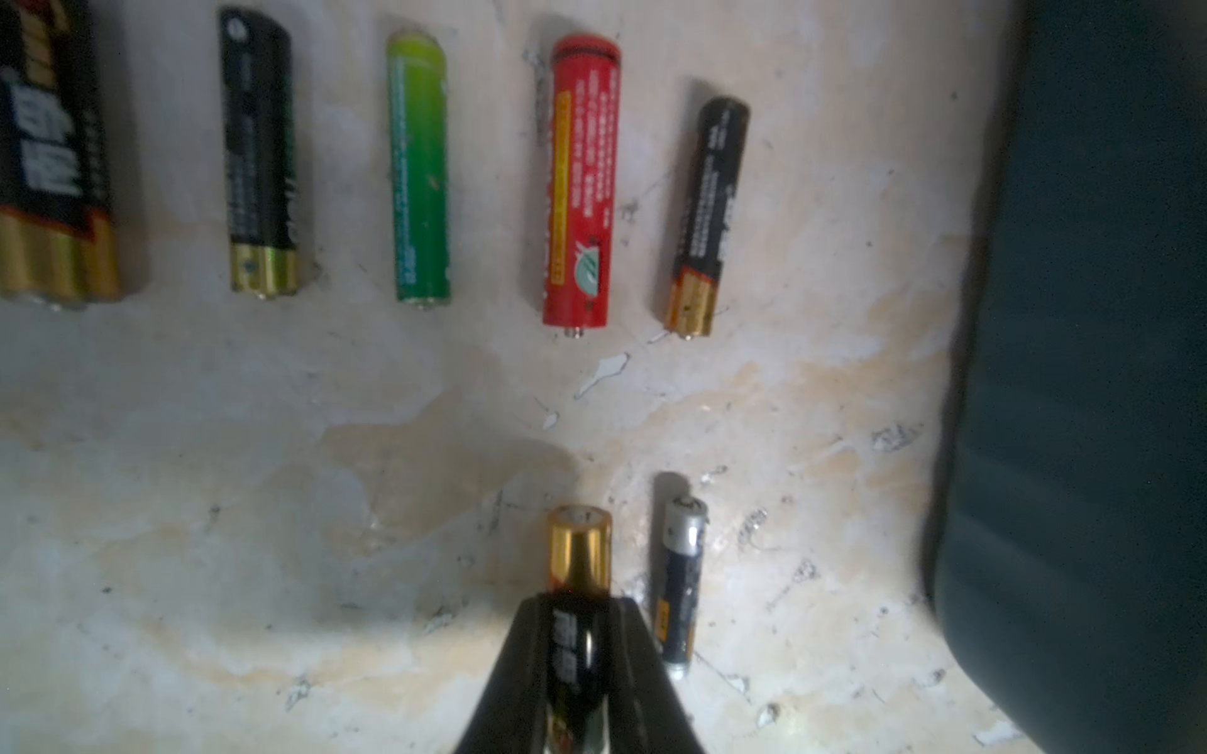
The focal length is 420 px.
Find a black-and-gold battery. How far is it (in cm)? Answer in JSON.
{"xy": [578, 548], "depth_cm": 8.2}
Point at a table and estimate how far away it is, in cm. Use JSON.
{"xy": [262, 523], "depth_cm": 9.3}
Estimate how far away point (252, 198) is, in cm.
7.3
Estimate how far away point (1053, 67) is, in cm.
8.4
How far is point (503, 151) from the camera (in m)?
0.085
